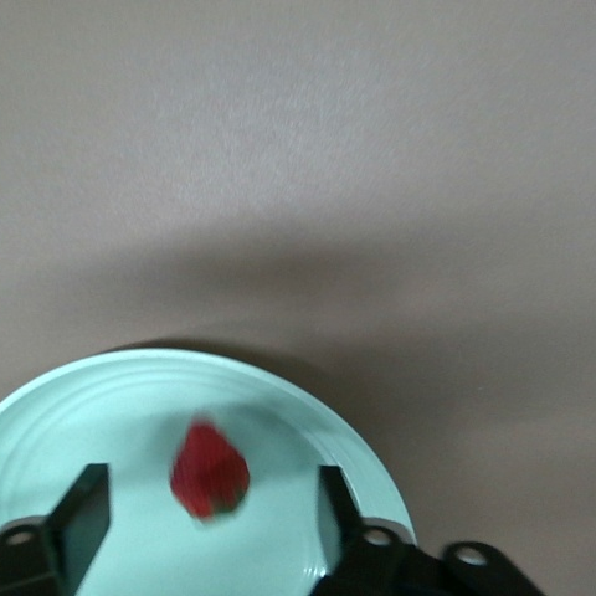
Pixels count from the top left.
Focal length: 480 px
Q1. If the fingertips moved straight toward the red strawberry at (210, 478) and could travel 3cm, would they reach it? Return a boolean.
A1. true

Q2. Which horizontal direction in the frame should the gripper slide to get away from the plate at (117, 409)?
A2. right

